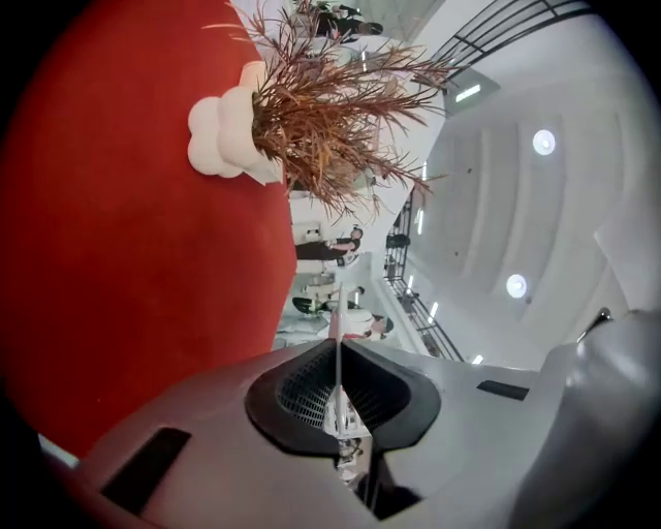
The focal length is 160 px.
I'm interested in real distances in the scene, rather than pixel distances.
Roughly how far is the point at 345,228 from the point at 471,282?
16.906 ft

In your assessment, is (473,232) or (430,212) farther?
(430,212)

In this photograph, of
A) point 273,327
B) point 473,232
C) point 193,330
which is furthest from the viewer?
point 473,232

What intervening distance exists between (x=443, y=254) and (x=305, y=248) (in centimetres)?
610.9

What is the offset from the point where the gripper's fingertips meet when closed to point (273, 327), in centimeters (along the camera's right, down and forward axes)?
(-15.3, 9.8, 23.4)

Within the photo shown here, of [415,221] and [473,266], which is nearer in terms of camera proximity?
[473,266]

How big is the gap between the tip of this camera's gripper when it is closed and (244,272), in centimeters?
21.0

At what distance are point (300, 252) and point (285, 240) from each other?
8.315ft

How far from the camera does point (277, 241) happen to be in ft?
1.418

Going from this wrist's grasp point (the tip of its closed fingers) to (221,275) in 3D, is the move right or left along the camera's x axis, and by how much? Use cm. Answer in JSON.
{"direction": "left", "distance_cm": 15.7}

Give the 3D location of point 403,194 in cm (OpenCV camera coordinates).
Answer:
(153.5, -152.8, 316.7)

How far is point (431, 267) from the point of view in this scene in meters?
6.755

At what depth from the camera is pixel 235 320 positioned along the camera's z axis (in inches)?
7.91

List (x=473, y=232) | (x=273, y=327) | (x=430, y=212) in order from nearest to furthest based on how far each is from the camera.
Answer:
1. (x=273, y=327)
2. (x=473, y=232)
3. (x=430, y=212)

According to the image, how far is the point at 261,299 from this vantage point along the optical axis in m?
0.302

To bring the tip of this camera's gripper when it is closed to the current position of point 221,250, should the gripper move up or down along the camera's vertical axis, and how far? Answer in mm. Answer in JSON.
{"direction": "up", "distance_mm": 71}

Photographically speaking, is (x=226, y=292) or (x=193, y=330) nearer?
(x=193, y=330)

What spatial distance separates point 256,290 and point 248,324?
0.070 m

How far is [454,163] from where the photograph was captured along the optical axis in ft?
15.722

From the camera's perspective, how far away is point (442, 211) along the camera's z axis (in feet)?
19.526

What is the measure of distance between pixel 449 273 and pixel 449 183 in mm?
3797

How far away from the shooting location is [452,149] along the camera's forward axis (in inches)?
183.09

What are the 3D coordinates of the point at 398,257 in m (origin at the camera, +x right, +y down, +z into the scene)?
(2.533, -0.222, 5.966)

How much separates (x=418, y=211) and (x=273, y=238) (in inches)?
344.44

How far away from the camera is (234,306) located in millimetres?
205

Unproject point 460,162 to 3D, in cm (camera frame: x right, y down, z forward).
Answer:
(495.7, -397.3, 455.1)

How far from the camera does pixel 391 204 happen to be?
323.7 centimetres
